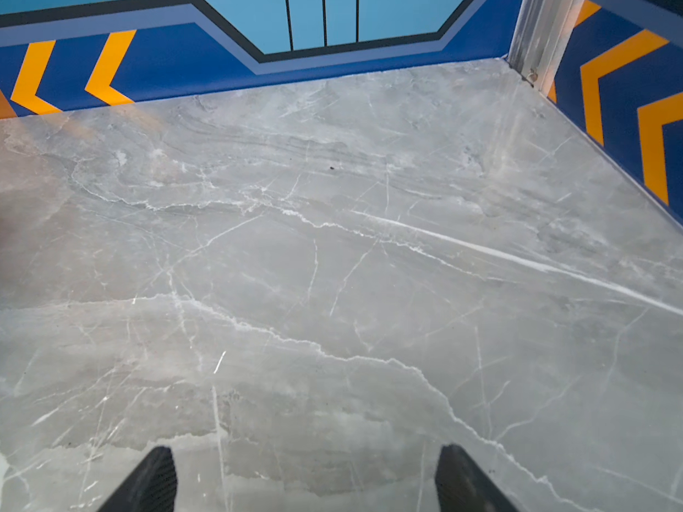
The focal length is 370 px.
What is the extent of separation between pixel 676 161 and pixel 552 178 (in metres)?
0.119

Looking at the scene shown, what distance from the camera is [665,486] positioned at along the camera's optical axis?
0.503 ft

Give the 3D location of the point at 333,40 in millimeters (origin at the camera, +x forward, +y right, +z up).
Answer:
(420, -11, 229)

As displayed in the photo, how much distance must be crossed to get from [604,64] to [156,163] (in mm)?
417

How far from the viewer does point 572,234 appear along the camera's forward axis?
0.789 ft

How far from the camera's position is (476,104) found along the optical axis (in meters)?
0.346

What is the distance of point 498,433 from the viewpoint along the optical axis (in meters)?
0.166

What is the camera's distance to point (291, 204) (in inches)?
10.35

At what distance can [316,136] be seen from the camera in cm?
32.1

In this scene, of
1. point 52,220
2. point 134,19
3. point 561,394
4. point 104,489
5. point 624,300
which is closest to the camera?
point 104,489

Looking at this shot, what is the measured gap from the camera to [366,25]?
41.7cm

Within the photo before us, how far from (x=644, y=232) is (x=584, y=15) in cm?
25.3

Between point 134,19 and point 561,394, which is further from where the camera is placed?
point 134,19

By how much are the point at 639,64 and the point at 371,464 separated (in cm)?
37.8

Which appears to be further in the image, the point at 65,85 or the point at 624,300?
the point at 65,85

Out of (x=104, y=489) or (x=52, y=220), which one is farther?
(x=52, y=220)

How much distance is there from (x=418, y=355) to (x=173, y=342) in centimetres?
12.9

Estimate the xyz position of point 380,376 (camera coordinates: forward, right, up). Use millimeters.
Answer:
(182, 18, -55)

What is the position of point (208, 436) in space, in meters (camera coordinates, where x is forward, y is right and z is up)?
(0.164, -0.061, -0.077)

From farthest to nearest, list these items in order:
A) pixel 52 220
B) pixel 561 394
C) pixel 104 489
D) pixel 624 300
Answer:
1. pixel 52 220
2. pixel 624 300
3. pixel 561 394
4. pixel 104 489

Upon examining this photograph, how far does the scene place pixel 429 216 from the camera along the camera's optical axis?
252mm

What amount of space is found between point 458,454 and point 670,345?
6.52 inches

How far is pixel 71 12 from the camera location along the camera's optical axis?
35.7cm
